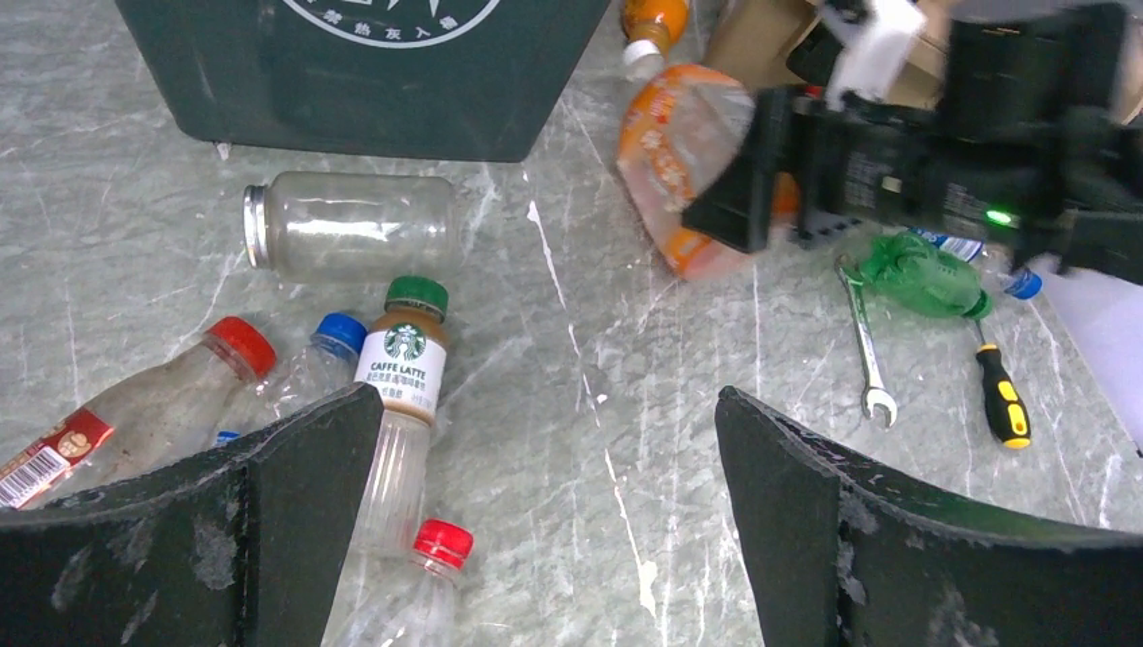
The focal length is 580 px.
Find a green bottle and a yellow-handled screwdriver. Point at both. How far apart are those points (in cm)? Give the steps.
Green bottle: at (914, 272), depth: about 52.7 cm
Yellow-handled screwdriver: at (1006, 411), depth: about 54.1 cm
Offset across the image: about 16.1 cm
Depth offset = 54.1 - 52.7 = 1.4 cm
Distance = sqrt(offset across the image^2 + depth offset^2) = sqrt(16.1^2 + 1.4^2) = 16.2 cm
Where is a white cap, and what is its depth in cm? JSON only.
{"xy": [644, 61], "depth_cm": 58.7}
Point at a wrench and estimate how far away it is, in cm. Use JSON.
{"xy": [879, 398], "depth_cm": 52.0}
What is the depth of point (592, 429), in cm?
42.6
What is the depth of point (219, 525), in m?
0.08
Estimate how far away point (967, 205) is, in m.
0.29
